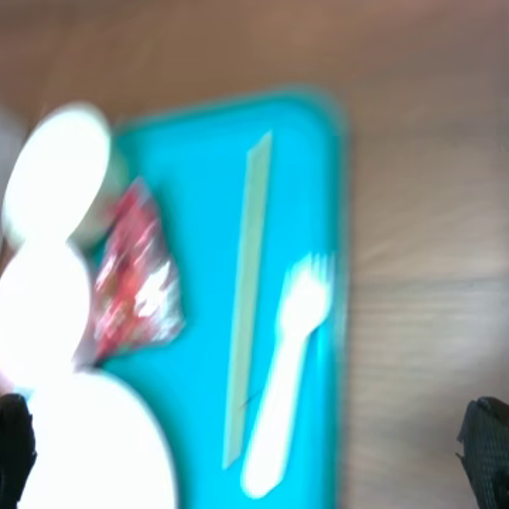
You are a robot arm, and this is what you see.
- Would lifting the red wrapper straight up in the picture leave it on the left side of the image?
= yes
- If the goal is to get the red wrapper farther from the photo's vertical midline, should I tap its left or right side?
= right
